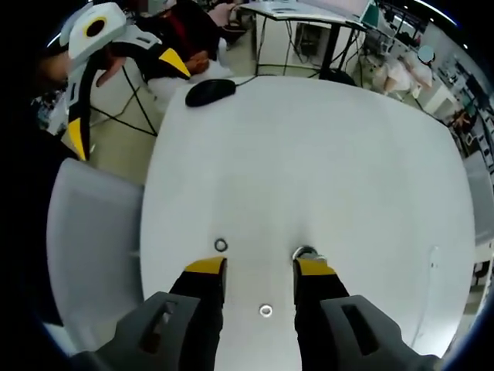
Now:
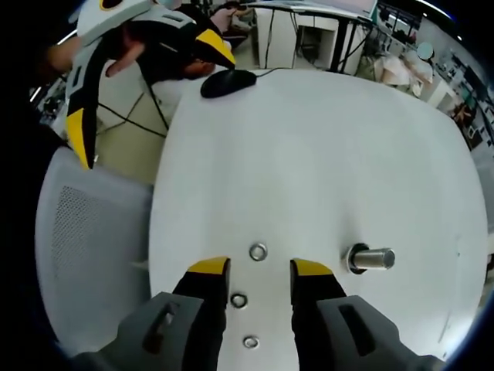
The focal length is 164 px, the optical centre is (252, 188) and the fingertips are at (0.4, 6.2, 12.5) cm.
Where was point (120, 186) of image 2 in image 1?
[115, 188]
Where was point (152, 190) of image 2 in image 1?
[143, 190]
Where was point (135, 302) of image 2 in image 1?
[126, 283]
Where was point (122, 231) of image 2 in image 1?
[118, 225]
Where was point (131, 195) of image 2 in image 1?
[124, 195]
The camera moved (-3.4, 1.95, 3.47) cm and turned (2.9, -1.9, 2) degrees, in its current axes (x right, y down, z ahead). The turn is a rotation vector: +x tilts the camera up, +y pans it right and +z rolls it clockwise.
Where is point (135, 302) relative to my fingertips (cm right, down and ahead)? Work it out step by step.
In image 1: (126, 283)
Lens distortion: too large to triangulate
Depth ≈ 14.0 cm
Right of the camera ≈ -16.2 cm
Down from the camera ≈ 15.7 cm
Offset = (right, down, depth) − fingertips = (-16.2, 15.7, 14.0) − (0.4, 6.2, 12.5) = (-16.6, 9.5, 1.5) cm
Between the fingers? no
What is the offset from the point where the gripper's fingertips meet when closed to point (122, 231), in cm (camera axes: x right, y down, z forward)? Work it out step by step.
In image 1: (118, 225)
Lens distortion: too large to triangulate
Depth ≈ 16.1 cm
Right of the camera ≈ -17.3 cm
Down from the camera ≈ 5.6 cm
Offset = (right, down, depth) − fingertips = (-17.3, 5.6, 16.1) − (0.4, 6.2, 12.5) = (-17.7, -0.6, 3.6) cm
Between the fingers? no
